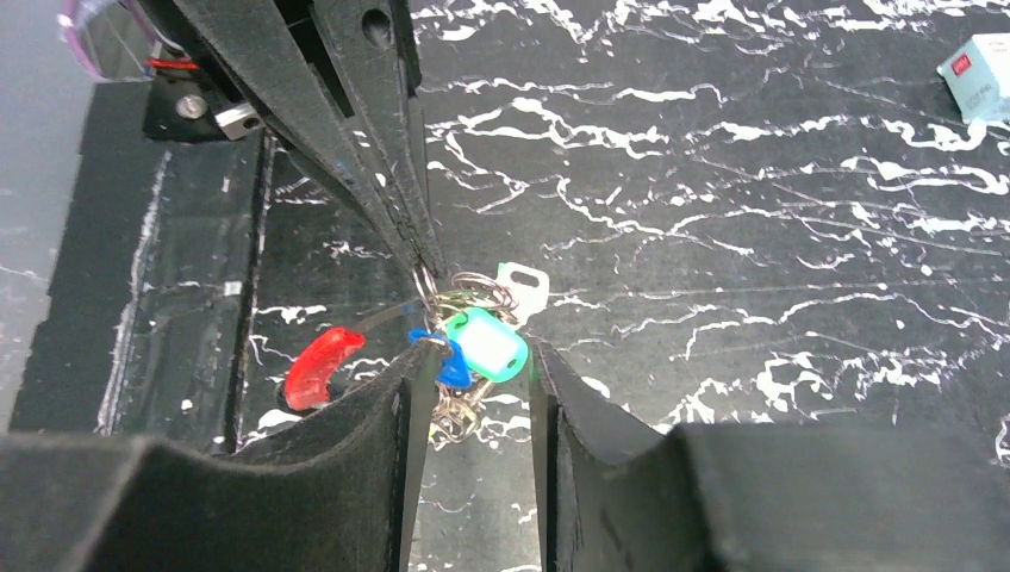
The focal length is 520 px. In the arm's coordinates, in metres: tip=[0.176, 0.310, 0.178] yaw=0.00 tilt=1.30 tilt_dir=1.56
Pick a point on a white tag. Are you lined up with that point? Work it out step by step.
White tag: at (531, 291)
Where the gripper would land if lowered vertically: (481, 438)
Error right in the picture ≈ 0.031 m
Error up in the picture ≈ 0.090 m
Picture right, in the arm's axes = (cos(yaw), sin(yaw)) = (cos(0.00), sin(0.00)) = (1.000, 0.000)
Picture up, in the arm's axes = (-sin(yaw), cos(yaw)) = (0.000, 1.000)
Move = error right · picture right + error up · picture up = 0.031 · (1.000, 0.000) + 0.090 · (0.000, 1.000) = (0.031, 0.090) m
Goal = tip + move = (0.176, 0.310) + (0.031, 0.090) = (0.207, 0.400) m
Distance to move = √(0.031² + 0.090²) = 0.095 m
Lined up (within 0.02 m)? 0.095 ≥ 0.02, so no
